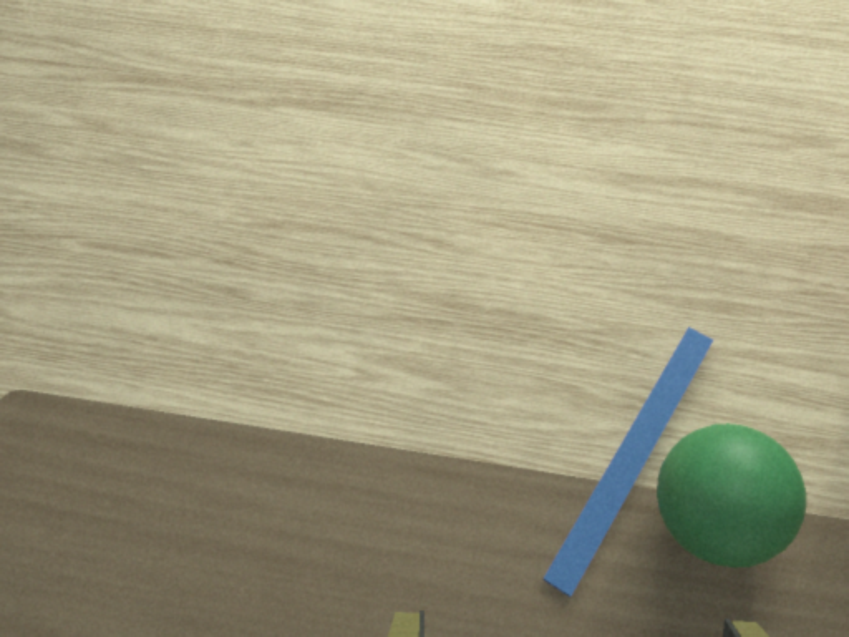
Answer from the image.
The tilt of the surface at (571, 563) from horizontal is 0°.
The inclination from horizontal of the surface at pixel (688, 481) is 49°.
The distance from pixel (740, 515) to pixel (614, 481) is 7cm.
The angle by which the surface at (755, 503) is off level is 23°.
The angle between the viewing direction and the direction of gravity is 28°.
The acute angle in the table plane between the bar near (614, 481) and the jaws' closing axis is 58°.
